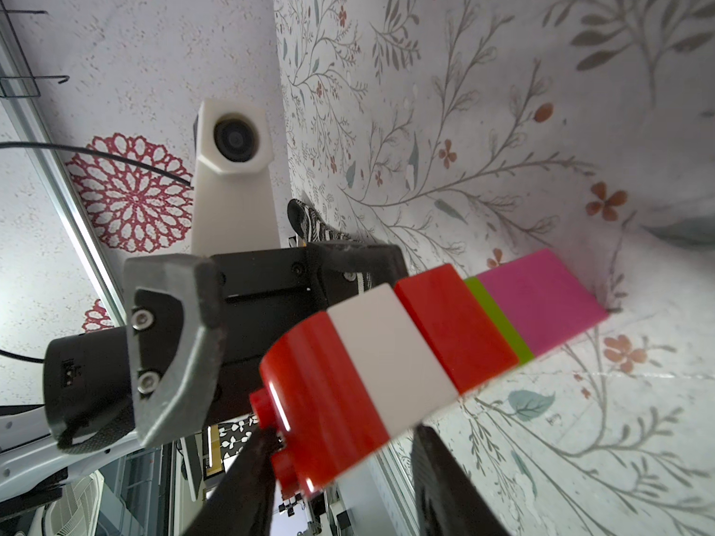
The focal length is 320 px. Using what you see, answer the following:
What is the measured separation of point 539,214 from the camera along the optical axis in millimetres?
135

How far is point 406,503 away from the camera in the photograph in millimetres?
359

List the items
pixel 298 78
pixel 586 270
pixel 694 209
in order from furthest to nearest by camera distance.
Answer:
1. pixel 298 78
2. pixel 586 270
3. pixel 694 209

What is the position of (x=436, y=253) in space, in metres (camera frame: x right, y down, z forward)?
(0.050, -0.009, 0.208)

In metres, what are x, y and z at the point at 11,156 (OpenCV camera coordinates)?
(-0.529, -0.159, 0.461)

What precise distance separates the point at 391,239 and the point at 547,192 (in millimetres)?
140

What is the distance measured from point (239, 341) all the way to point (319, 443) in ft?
0.229

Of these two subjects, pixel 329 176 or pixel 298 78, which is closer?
pixel 329 176

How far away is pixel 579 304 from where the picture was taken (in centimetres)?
11.7

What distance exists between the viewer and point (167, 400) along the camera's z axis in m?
0.086

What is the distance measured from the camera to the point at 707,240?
0.091 m

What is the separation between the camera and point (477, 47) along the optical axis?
14.6cm

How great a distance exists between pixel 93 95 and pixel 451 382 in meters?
0.642

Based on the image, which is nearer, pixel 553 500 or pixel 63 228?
pixel 553 500

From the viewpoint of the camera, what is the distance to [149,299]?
0.107 metres

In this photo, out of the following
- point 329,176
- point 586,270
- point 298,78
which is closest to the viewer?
point 586,270

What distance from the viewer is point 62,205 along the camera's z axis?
49.6 centimetres

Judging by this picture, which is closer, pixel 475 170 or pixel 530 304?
pixel 530 304

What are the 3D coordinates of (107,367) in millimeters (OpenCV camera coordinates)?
(-131, 49, 162)

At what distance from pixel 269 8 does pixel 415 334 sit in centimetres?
60.8

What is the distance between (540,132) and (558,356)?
88 millimetres

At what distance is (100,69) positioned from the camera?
46.0 centimetres

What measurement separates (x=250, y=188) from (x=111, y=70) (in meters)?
0.509
